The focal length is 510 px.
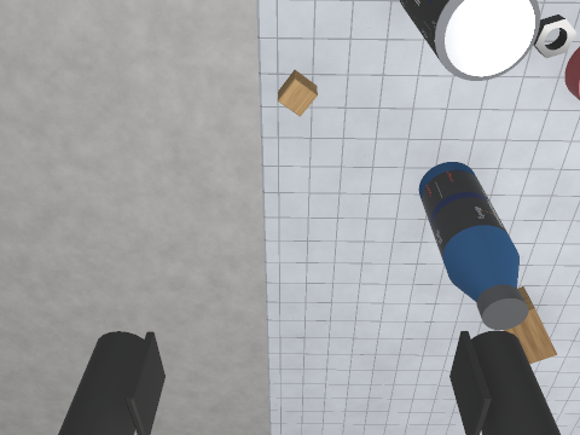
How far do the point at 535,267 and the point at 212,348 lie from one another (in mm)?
1194

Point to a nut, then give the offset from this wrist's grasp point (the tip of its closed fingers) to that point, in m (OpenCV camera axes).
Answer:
[562,39], offset (0.202, -0.164, 0.276)

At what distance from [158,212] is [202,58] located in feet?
1.340

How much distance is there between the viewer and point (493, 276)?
1.143ft

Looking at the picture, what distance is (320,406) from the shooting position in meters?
0.666

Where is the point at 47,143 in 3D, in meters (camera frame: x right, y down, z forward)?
(-0.547, -0.168, 1.163)

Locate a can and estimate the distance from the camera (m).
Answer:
(476, 33), 0.261 m

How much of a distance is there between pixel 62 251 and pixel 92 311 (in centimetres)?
22.0

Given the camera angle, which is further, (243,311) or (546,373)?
(243,311)

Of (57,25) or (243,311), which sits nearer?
(57,25)

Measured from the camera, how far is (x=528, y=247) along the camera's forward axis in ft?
1.673

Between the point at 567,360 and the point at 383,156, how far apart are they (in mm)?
369

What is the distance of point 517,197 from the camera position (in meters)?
0.476

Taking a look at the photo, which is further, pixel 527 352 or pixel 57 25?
pixel 57 25

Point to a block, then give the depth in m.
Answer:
(297,93), 0.397 m

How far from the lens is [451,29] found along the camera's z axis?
26.0 centimetres

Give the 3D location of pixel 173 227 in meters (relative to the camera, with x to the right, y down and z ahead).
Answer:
(-0.294, 0.026, 1.296)

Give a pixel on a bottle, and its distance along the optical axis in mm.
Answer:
(474, 243), 365 mm

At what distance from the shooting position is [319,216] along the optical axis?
49.2cm

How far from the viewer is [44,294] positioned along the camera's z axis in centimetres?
143.5

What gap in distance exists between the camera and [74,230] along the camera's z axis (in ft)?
4.279
